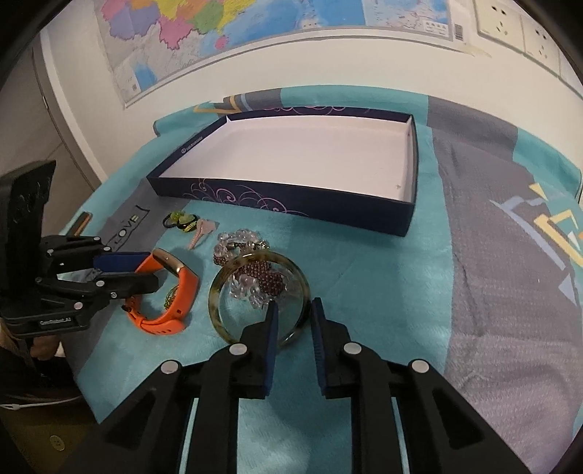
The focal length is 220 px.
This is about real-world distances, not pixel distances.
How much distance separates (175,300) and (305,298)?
0.280ft

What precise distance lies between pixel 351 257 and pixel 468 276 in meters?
0.086

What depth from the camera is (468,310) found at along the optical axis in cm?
10.3

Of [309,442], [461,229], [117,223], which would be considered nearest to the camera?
[309,442]

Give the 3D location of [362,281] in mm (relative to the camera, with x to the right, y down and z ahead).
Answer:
(43, 18, 133)

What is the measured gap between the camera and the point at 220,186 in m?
0.187

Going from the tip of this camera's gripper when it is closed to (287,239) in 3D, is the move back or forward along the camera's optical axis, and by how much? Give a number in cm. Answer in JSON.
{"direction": "forward", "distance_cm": 3.6}

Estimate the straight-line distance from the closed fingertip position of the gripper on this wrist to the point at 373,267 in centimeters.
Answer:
5.8

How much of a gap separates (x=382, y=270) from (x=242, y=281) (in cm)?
8.8

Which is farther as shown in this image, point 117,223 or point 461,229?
point 117,223

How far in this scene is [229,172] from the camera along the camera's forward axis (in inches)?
9.58

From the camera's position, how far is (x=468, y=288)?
11.2cm

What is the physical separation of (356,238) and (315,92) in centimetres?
30.8

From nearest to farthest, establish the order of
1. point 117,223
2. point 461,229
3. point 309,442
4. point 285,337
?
point 309,442
point 285,337
point 461,229
point 117,223

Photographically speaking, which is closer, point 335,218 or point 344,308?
point 344,308

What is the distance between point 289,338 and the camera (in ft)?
0.386

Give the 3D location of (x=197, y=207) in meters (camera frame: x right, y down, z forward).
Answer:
(-0.101, -0.047, 0.218)

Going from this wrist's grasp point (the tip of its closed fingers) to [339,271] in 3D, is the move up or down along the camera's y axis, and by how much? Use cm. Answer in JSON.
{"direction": "up", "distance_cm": 2.4}

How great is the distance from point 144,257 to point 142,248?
0.158 feet

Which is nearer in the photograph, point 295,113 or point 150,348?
point 150,348

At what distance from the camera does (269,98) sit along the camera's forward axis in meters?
0.348

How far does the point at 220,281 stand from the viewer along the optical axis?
0.137 m

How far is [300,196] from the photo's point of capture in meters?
0.158

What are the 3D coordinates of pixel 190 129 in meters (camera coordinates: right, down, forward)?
(-0.247, -0.297, 0.442)

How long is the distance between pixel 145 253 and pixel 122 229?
0.115 m

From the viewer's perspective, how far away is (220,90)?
1.251ft

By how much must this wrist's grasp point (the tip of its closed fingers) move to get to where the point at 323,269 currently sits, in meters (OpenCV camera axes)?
(0.019, -0.025, 0.015)
